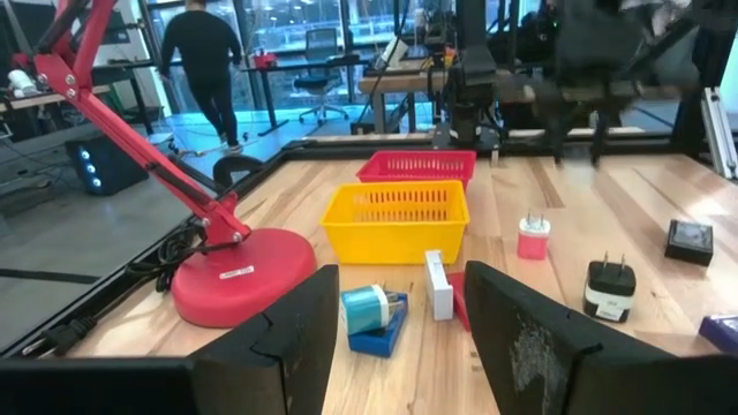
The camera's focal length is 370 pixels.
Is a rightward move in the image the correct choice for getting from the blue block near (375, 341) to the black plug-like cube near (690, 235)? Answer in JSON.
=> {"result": "yes"}
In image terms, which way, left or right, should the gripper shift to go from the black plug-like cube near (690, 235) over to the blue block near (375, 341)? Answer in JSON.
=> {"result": "left"}
